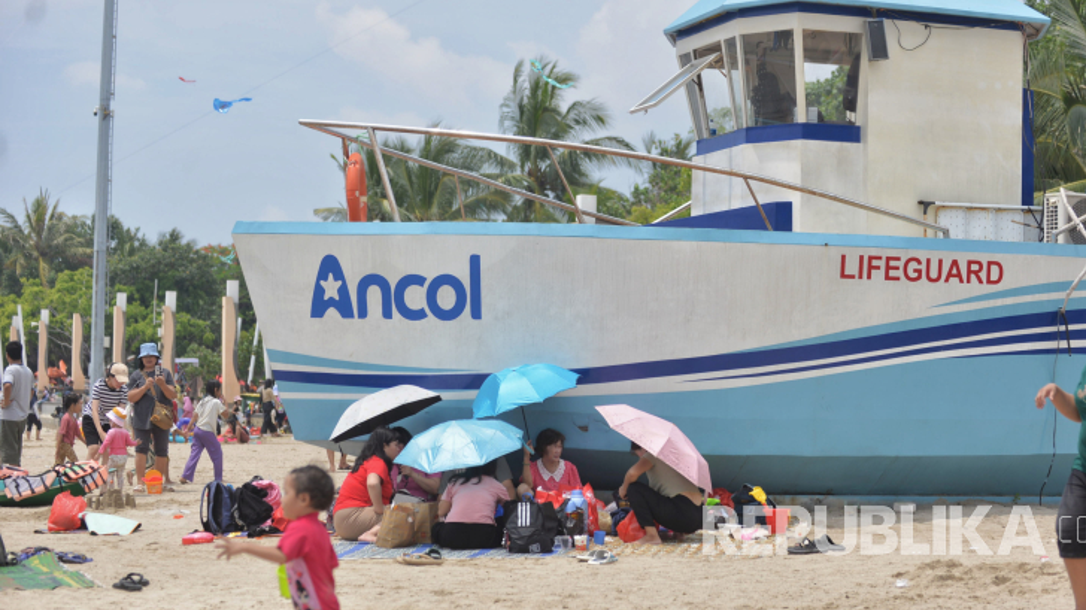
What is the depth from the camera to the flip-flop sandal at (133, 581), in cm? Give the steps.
Edge pixels: (113, 583), (149, 583)
True span parallel to the image plane ≈ 22.7 cm
Span in the image = 149 − 113 = 36 px
Focal length ≈ 1110 px
Distance = focal length × true span ÷ span in the image = 1110 × 22.7 ÷ 36 = 699.9 cm
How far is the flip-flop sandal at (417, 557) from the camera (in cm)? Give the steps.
Edge pixels: (397, 557), (442, 556)
True span parallel to the image plane ≈ 33.6 cm
Span in the image = √((442 − 397)² + (557 − 556)²) = 45 px
Distance = focal length × true span ÷ span in the image = 1110 × 33.6 ÷ 45 = 828.8 cm
